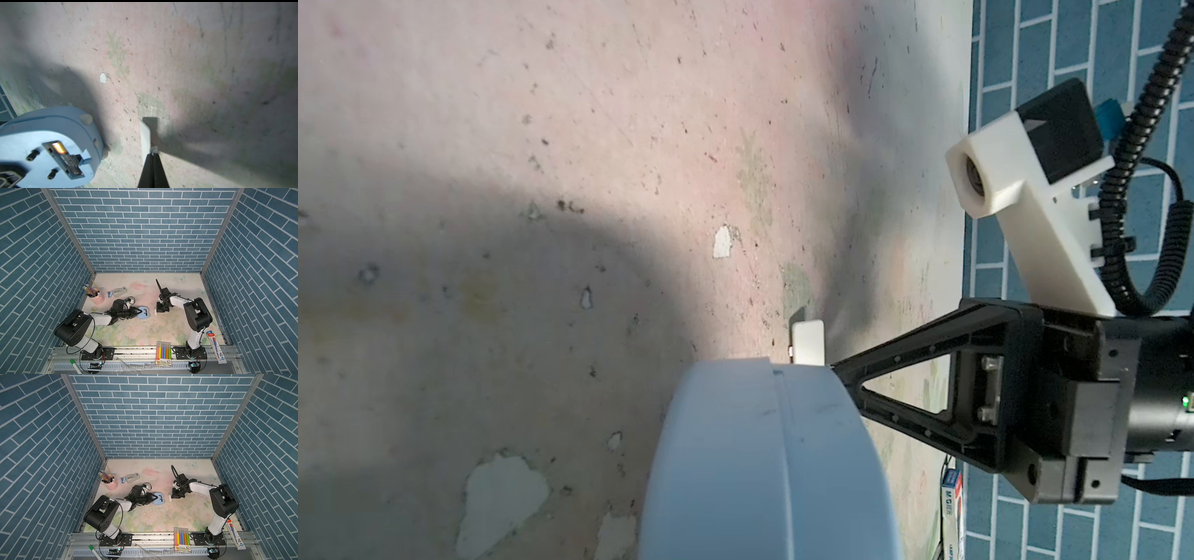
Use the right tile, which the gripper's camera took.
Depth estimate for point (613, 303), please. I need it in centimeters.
That's 12 cm.

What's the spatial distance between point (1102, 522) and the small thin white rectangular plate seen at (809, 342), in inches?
Close to 25 in.

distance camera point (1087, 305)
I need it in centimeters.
I'd say 17 cm.

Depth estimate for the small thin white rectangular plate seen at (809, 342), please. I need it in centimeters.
21 cm or so.

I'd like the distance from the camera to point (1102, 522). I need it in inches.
It's about 22 in away.

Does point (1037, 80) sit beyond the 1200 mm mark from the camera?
no

